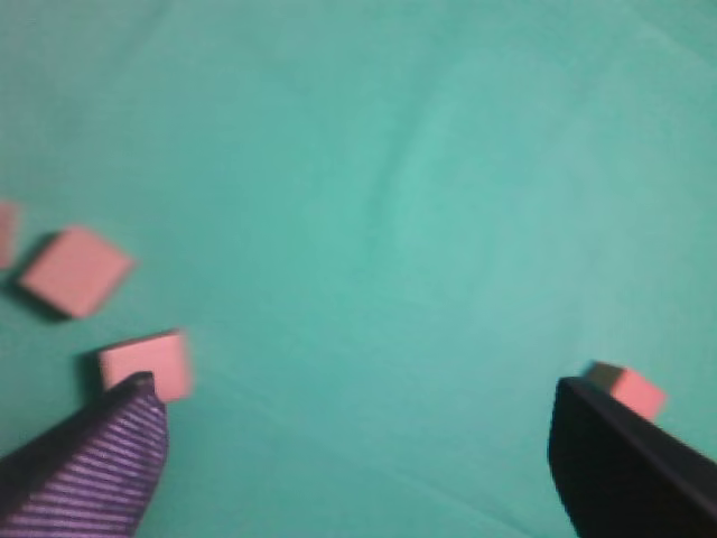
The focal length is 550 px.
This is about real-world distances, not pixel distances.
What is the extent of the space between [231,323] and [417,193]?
0.420 ft

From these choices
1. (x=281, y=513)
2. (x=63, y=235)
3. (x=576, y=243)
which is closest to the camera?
(x=63, y=235)

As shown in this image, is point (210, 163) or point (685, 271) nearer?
point (210, 163)

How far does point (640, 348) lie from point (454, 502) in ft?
0.503

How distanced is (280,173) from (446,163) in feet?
0.329

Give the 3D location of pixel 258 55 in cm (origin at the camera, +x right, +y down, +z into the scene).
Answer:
(-5.6, -10.6, 30.2)

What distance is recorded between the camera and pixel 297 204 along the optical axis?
0.293 metres

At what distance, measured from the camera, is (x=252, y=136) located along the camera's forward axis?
28.8cm

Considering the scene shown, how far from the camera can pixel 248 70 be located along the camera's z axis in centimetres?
29.4

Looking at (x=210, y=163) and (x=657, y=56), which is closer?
(x=210, y=163)

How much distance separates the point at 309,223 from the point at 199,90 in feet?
0.288

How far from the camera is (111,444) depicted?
8.6 cm

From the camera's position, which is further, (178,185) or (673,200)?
(673,200)

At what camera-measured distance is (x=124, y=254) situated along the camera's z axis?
9.66 inches

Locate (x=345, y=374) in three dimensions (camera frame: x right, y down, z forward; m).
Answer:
(-0.008, 0.069, 0.301)

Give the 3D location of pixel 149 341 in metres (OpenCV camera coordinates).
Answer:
(-0.095, 0.042, 0.248)

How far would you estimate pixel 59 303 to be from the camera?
0.788 ft

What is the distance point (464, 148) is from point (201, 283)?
0.170m

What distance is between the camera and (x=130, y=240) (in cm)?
27.3

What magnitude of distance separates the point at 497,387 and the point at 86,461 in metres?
0.273

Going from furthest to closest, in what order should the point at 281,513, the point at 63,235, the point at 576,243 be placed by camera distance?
the point at 576,243, the point at 281,513, the point at 63,235

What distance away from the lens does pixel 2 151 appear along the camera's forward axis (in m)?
0.260

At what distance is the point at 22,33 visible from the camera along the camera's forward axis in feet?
0.866
